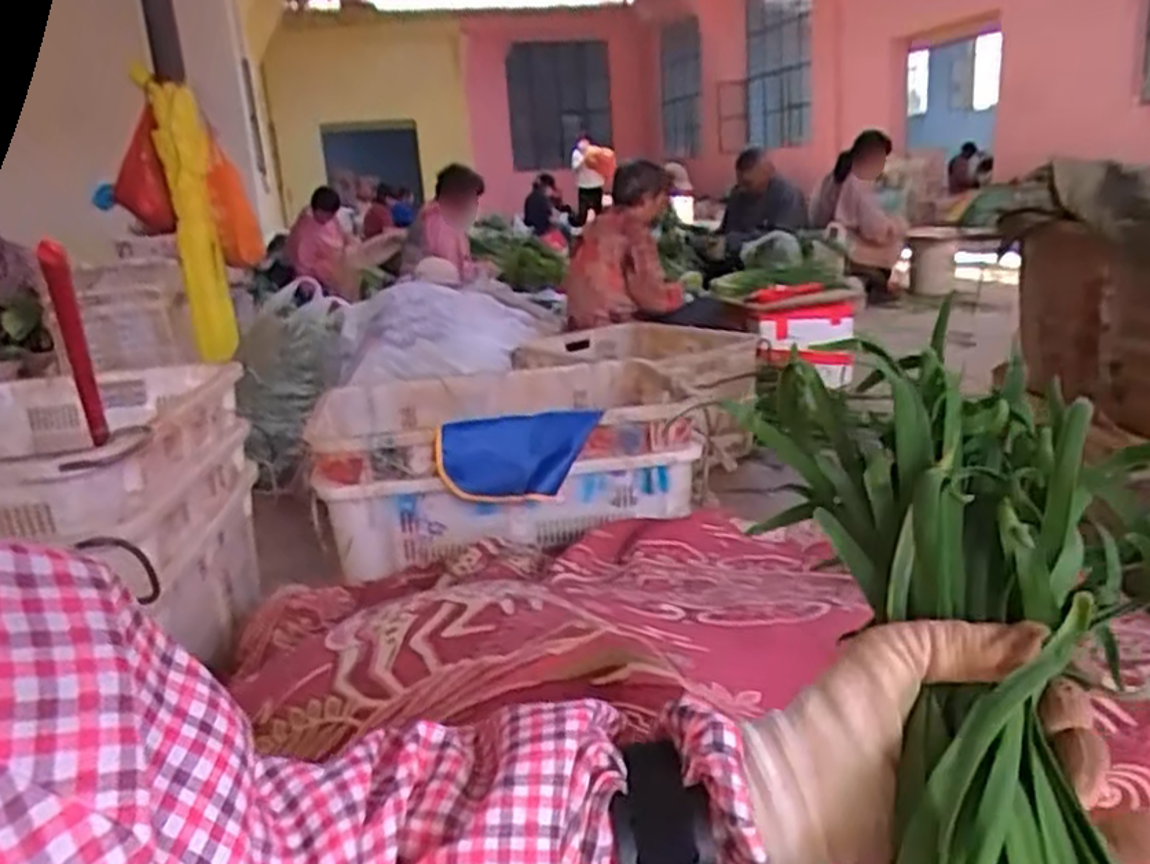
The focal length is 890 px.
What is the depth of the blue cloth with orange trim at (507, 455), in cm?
140.5
